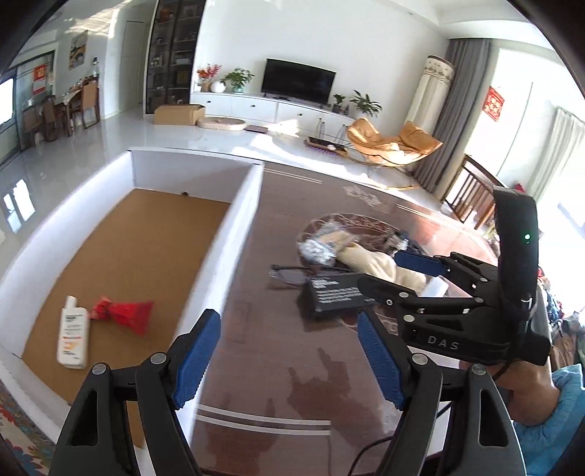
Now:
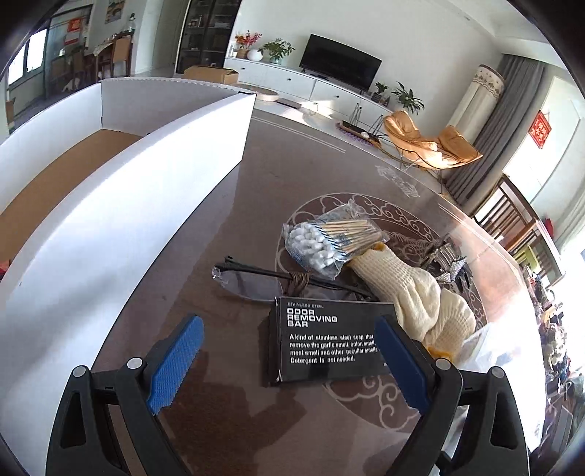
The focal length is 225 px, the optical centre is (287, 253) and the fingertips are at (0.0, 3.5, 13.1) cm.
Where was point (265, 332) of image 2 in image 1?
[301, 300]
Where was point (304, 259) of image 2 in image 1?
[313, 259]
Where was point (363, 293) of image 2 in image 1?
[347, 270]
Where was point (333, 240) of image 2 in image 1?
[326, 246]
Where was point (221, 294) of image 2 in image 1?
[275, 285]
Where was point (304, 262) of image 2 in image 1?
[313, 260]
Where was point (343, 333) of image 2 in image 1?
[342, 288]
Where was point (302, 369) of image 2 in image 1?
[327, 305]
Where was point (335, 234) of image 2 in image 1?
[326, 243]
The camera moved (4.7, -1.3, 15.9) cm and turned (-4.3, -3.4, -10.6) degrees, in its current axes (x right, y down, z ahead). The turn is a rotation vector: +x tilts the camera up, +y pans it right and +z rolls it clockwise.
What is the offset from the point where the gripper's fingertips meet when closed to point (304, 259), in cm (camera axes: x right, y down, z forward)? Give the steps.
Same point in image 1: (313, 259)
Lens distortion: small
Corrected for the turn = (313, 259) rotated by (4.3, 3.4, 10.6) degrees = (327, 248)
Parallax in x = 327 - 304 = 23 px
Pixels from centre = 327 - 287 = 40 px
Depth = (focal length * move right - pixels from centre * move ahead) / parallax = (225 * 4.7 - 40 * 15.9) / 23 = (1057.5 - 636) / 23 = 421.5 / 23 = 18.3 cm
Right of the camera = (x - centre x) * depth / focal length = (304 - 287) * 18.3 / 225 = 1.4 cm
Down from the camera = (y - centre y) * depth / focal length = (259 - 253) * 18.3 / 225 = 0.5 cm
From the fingertips = (right, down, depth) - fingertips = (1.4, 0.5, 18.3) - (0.0, 3.5, 13.1) = (1.4, -3.0, 5.2) cm
Would closing now pinch that exact spot? no
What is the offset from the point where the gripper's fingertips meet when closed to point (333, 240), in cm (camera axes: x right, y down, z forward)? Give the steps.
Same point in image 1: (326, 246)
Lens distortion: small
Corrected for the turn = (326, 246) rotated by (4.3, 3.4, 10.6) degrees = (342, 238)
Parallax in x = 342 - 333 = 9 px, too small to triangulate
Depth by eye ≈ 19.2 cm
Right of the camera = (x - centre x) * depth / focal length = (333 - 287) * 19.2 / 225 = 3.9 cm
Down from the camera = (y - centre y) * depth / focal length = (240 - 253) * 19.2 / 225 = -1.1 cm
From the fingertips = (right, down, depth) - fingertips = (3.9, -1.1, 19.2) - (0.0, 3.5, 13.1) = (3.9, -4.6, 6.1) cm
Would closing now pinch that exact spot? no
